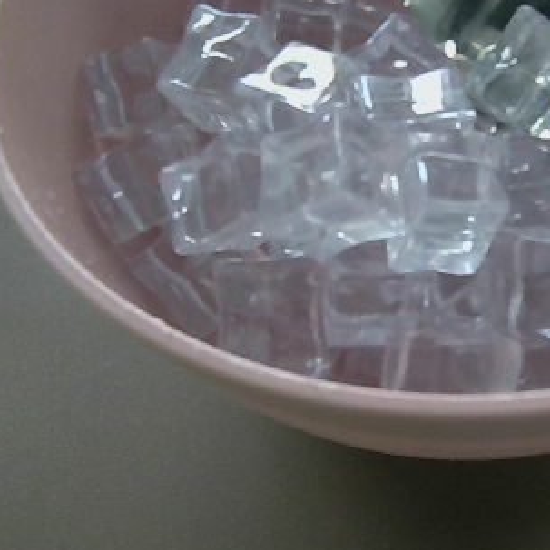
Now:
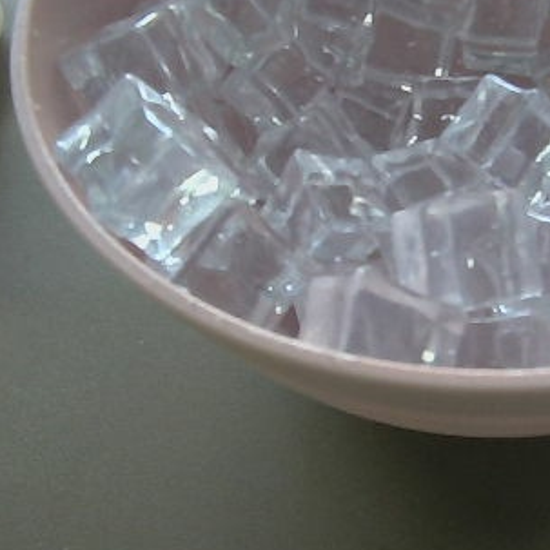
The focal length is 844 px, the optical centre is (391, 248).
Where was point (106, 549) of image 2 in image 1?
out of view
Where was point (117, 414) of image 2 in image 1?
[82, 438]
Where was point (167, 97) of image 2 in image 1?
moved
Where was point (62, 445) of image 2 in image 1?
[26, 470]
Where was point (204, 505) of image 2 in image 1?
[170, 530]
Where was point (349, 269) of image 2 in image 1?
moved
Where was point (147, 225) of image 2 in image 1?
moved
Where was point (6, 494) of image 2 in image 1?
out of view
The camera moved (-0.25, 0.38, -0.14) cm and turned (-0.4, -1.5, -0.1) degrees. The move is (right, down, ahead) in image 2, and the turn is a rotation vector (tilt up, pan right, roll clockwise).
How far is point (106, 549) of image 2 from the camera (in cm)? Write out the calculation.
Same point in image 1: out of view, so can't triangulate
Estimated depth ≈ 21.2 cm
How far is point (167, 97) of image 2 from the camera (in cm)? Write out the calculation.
Same point in image 1: it moved, so can't triangulate
Estimated depth ≈ 19.6 cm
